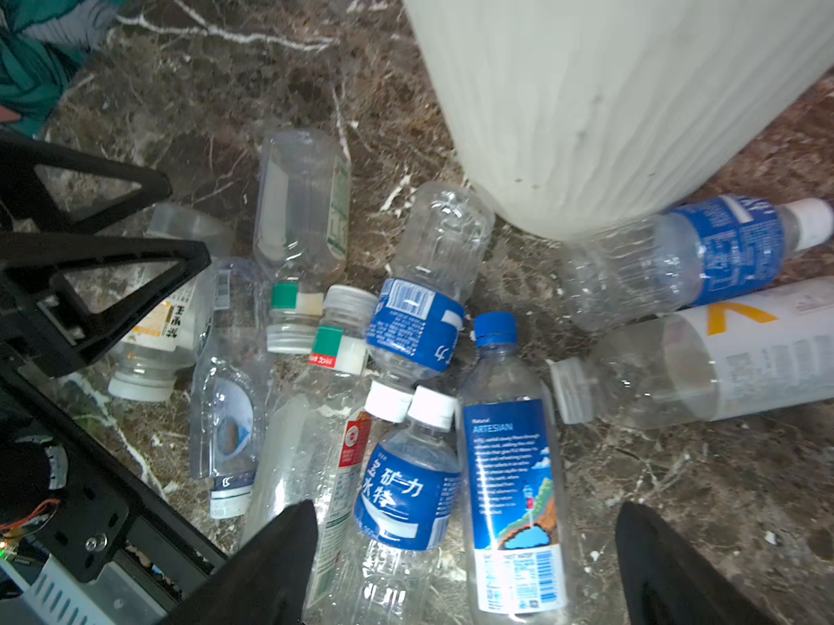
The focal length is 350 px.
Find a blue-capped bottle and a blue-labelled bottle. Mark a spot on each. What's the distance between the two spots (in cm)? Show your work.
Blue-capped bottle: at (517, 530), depth ≈ 19.7 cm
Blue-labelled bottle: at (705, 252), depth ≈ 21.2 cm
Difference across the image ≈ 18.8 cm
Depth difference = 21.2 − 19.7 = 1.5 cm
Straight-line distance = √(difference across the image² + depth difference²) = √(18.8² + 1.5²) = 18.9 cm
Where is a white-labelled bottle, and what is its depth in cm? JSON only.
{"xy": [817, 339], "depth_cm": 18.9}
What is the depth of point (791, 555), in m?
0.232
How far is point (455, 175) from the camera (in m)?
0.314
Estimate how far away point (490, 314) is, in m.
0.248
